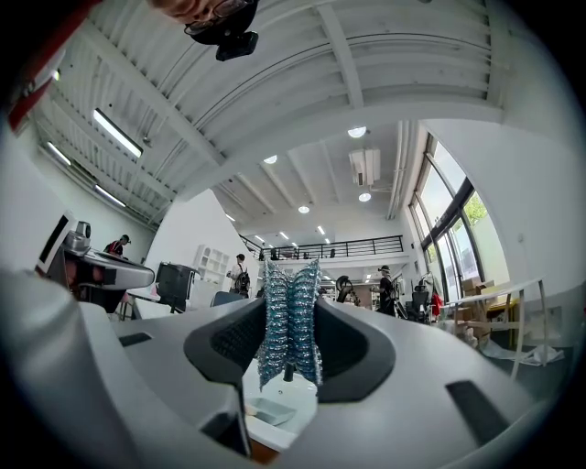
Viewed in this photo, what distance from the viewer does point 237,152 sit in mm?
1722

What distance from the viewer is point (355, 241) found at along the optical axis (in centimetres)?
616.5

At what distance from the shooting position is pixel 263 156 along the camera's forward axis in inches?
62.31

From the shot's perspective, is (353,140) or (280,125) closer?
(280,125)

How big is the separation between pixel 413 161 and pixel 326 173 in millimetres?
3452

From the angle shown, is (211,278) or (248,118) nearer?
(248,118)

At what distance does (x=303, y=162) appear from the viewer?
216.08 inches

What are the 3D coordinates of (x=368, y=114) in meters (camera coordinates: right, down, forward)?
(0.723, -1.146, 1.004)

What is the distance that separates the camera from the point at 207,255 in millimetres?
3581

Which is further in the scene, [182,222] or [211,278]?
[211,278]

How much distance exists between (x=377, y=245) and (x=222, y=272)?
20.823 ft

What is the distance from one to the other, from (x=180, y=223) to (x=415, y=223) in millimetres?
7699

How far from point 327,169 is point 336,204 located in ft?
7.242

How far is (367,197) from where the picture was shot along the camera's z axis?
208.19 inches

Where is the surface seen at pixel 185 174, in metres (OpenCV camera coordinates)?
(-2.077, -1.130, 2.153)

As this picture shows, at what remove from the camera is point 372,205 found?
6427 millimetres

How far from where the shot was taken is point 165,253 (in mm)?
2269

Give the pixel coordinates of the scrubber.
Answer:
(290, 316)
